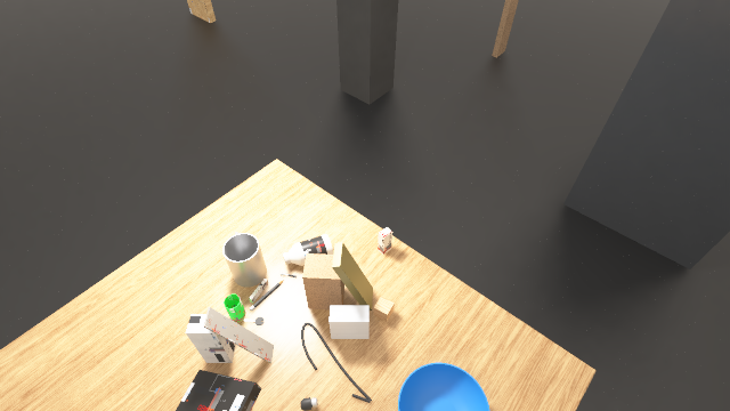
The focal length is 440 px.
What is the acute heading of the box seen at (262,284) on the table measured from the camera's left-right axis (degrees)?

approx. 62°

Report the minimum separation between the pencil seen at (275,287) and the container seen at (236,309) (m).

approx. 0.010 m

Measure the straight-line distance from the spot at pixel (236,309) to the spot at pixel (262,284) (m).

approx. 0.100 m

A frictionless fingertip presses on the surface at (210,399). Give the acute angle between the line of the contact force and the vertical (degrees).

approx. 21°

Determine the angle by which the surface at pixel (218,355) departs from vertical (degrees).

approx. 0°

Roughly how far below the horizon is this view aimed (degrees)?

approx. 49°

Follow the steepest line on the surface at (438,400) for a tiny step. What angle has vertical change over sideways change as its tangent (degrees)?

approx. 3°

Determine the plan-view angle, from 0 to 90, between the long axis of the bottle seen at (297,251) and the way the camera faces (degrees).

approx. 68°

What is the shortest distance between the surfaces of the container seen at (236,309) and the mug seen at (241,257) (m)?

approx. 0.056 m

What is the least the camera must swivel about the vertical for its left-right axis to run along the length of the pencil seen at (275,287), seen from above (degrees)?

approx. 50°

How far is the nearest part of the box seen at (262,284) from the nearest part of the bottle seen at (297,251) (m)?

approx. 0.058 m

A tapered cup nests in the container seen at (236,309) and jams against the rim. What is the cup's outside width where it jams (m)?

approx. 0.035 m

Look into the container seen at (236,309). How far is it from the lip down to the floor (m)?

approx. 0.055 m

